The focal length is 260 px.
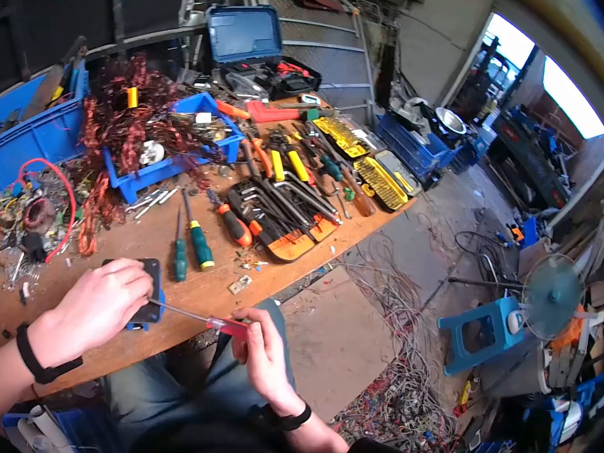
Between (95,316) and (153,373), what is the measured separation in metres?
0.37

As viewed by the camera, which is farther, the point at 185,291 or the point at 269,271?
the point at 269,271

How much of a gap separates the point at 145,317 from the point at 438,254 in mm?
1875

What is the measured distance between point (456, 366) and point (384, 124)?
1.90m

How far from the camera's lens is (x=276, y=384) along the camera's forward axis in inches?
12.28

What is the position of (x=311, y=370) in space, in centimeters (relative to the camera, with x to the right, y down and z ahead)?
(6.4, 65.7, 105.5)

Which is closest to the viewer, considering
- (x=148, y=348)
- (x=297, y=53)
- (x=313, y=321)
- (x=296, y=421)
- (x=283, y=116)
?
(x=296, y=421)

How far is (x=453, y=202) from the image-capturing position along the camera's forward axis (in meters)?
2.18

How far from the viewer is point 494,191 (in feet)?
8.59

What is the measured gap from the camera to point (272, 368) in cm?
31.6

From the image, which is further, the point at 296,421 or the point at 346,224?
the point at 346,224

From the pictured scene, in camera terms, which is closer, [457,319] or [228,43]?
[228,43]

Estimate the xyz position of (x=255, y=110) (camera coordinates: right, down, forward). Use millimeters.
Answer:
(-132, -352, 717)

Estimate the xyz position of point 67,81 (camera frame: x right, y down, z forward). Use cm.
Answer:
(-72.7, -48.4, 45.9)

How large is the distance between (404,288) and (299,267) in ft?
3.74

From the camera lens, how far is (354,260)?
144.2 centimetres

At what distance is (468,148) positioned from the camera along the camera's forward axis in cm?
216.5

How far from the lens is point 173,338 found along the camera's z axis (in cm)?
37.8

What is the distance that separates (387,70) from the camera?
234.3 cm

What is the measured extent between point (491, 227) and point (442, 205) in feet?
2.32

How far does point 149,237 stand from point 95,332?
29.1cm

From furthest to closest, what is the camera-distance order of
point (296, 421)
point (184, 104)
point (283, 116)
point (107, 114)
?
point (283, 116) > point (184, 104) > point (107, 114) > point (296, 421)

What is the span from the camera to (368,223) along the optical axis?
0.65m
